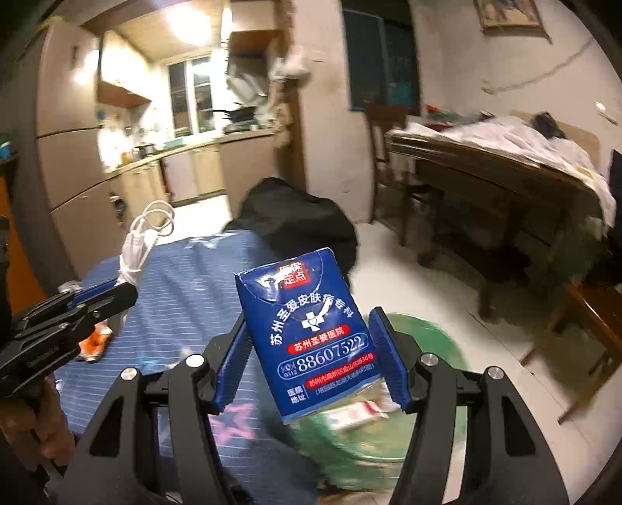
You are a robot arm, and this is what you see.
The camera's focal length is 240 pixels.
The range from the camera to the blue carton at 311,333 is 0.098 m.
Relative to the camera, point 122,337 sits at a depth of 0.305 m.
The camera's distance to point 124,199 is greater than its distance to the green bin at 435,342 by 1.044 m.
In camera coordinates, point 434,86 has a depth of 1.517 m.
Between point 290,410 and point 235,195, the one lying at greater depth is point 235,195.
